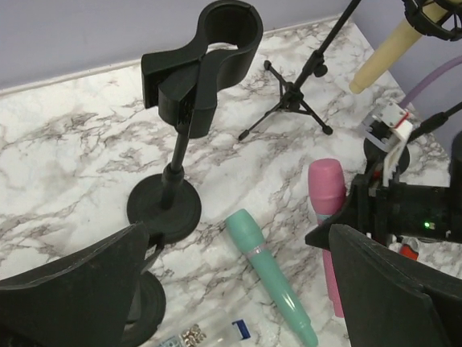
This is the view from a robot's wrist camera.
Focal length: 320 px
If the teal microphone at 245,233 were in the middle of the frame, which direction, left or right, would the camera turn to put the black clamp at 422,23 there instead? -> Right.
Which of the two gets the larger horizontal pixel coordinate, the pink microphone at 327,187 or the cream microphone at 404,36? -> The cream microphone.
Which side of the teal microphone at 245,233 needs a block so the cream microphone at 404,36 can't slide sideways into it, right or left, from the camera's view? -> Right.
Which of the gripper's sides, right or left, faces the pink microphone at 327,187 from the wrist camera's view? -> Right.
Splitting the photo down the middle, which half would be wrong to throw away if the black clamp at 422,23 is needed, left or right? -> Right.
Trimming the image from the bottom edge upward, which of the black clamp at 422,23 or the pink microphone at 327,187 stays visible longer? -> The black clamp.
